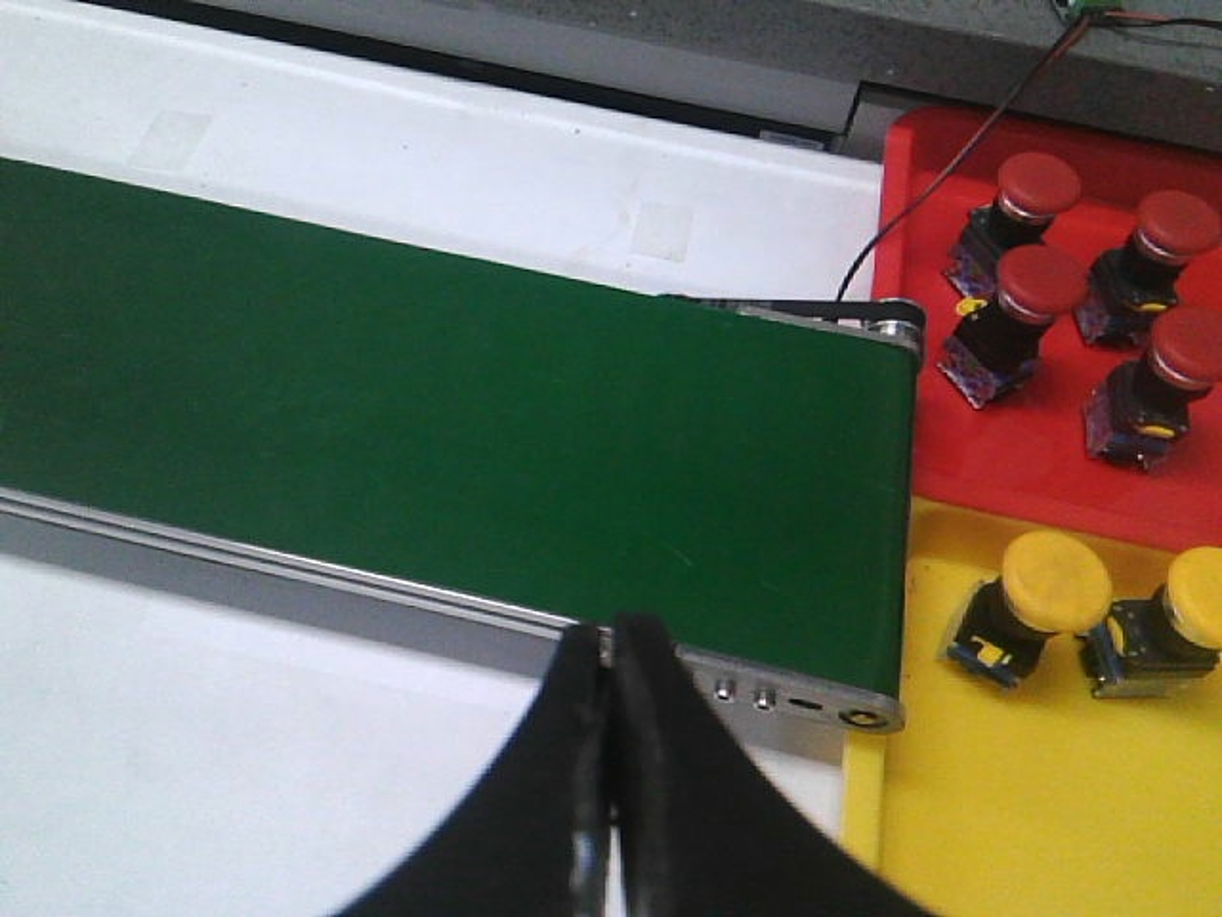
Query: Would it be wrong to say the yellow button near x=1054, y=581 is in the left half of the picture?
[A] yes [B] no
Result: [A]
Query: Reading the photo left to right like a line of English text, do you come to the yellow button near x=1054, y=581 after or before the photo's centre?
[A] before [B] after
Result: [B]
